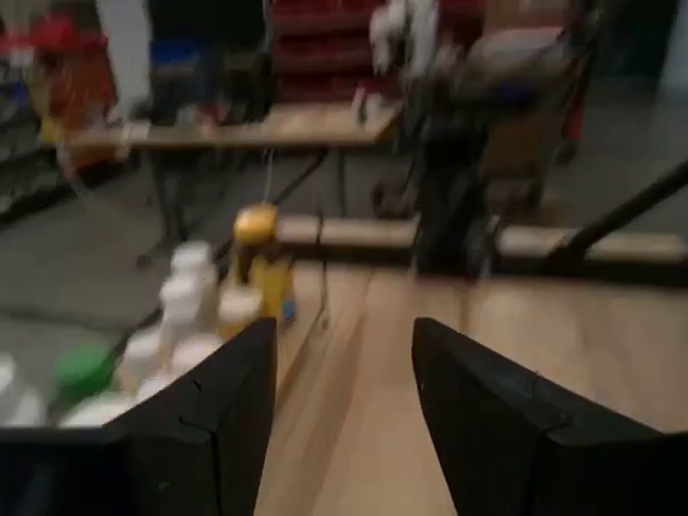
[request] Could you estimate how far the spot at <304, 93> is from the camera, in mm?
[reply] I'd estimate 4286 millimeters.
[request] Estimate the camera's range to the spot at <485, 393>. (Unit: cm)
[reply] Somewhere near 7.6 centimeters.
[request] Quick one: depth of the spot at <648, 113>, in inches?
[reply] Around 187.9 inches.
